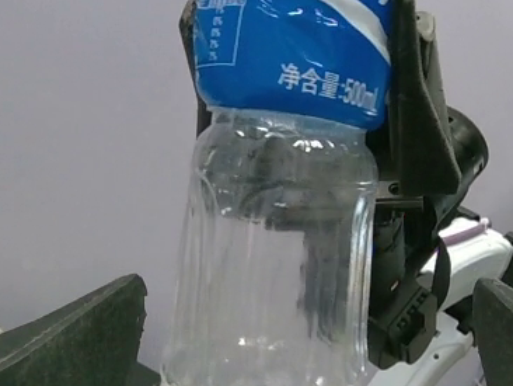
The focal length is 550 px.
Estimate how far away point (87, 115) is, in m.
0.720
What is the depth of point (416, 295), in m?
0.320
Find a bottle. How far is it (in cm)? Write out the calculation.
Position in the image: (264, 360)
Edges: (194, 162), (376, 182)
Size in pixels = sqrt((376 - 194)**2 + (182 - 162)**2) = 183 px
Real size ~ 4.8 cm
Depth = focal length * real size / size in pixels = 550 * 4.8 / 183 = 14.4 cm
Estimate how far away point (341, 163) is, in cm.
13.8
